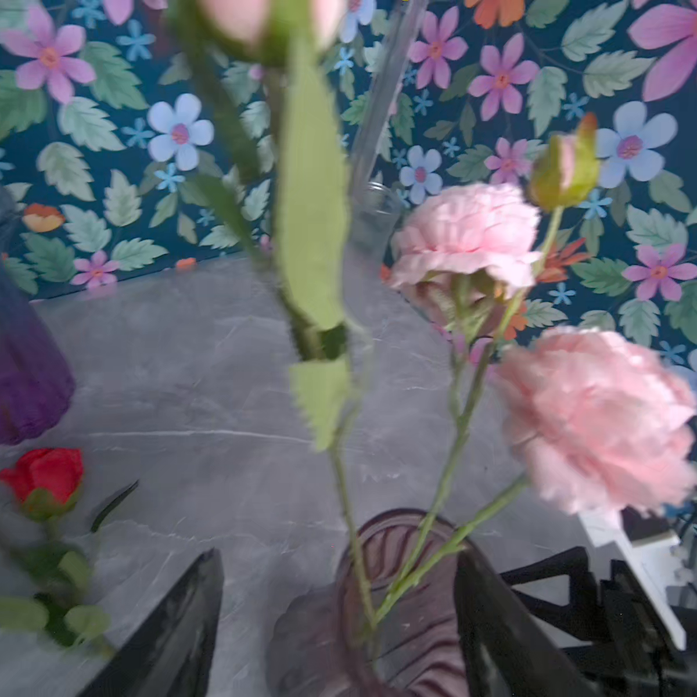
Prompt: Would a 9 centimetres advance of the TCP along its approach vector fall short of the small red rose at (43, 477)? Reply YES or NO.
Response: YES

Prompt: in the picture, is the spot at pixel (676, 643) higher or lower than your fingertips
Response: lower

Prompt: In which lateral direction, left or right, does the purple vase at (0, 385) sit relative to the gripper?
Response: left

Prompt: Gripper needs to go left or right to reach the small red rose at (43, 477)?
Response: left

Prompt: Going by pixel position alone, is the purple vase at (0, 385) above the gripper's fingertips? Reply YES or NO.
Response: YES

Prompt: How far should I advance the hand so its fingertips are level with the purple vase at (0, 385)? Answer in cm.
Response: 23.6 centimetres

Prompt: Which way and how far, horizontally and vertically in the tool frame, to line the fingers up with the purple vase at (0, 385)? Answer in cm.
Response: 29.5 centimetres to the left; 9.0 centimetres down

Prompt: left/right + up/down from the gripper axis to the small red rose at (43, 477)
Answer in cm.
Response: 25.4 centimetres to the left; 15.3 centimetres down

